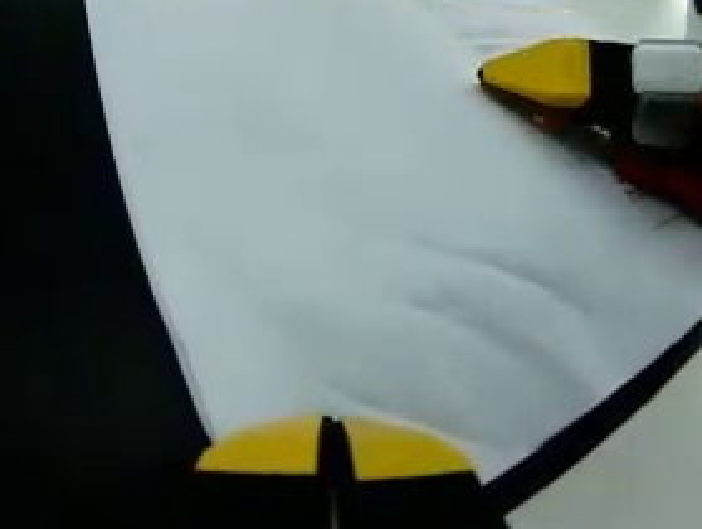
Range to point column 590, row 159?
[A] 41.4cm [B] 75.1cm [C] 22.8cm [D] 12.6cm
C

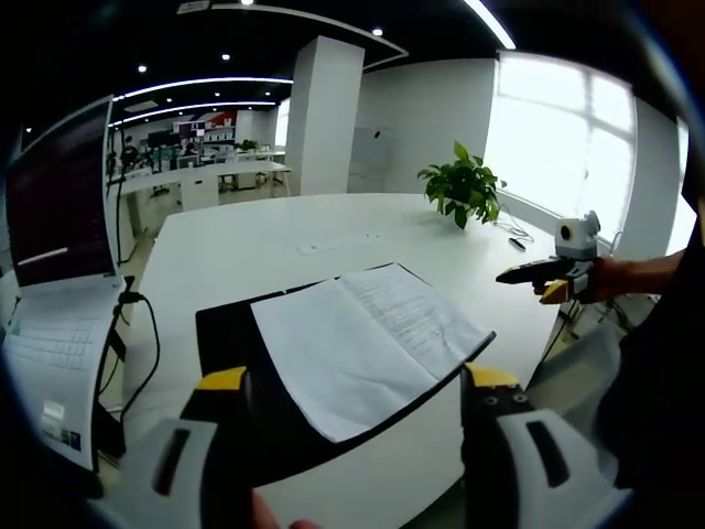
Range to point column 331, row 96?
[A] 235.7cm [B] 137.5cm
A

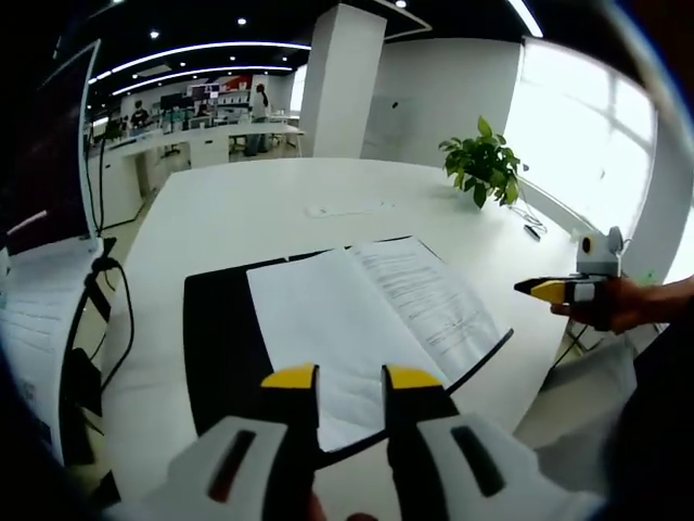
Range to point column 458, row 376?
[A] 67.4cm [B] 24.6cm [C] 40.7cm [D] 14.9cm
B

